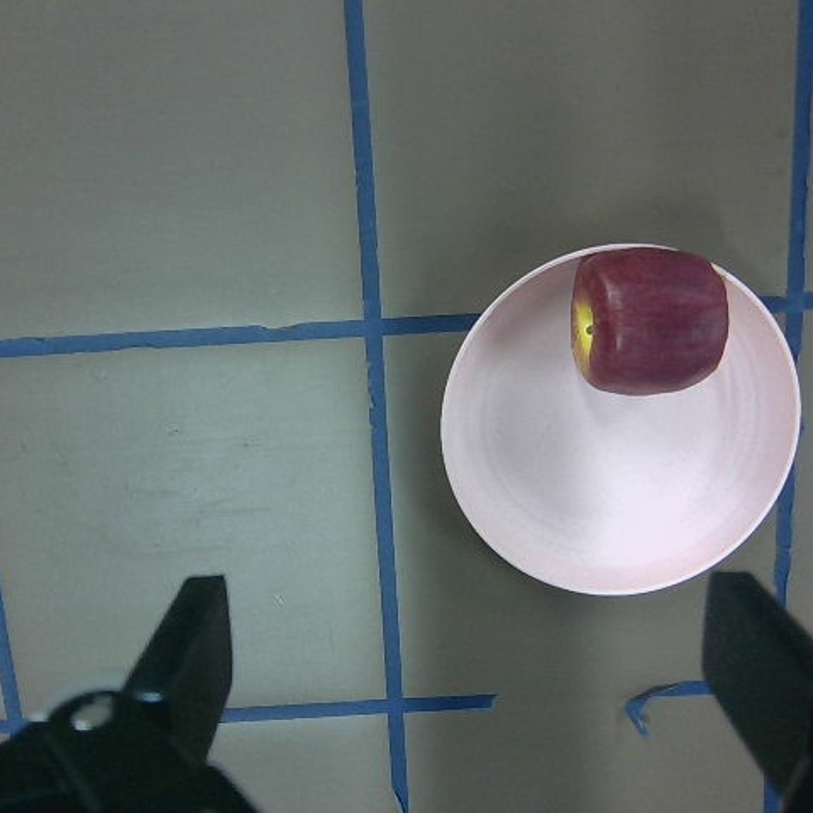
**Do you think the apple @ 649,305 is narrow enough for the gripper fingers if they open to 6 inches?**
yes

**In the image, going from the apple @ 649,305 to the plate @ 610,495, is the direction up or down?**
down

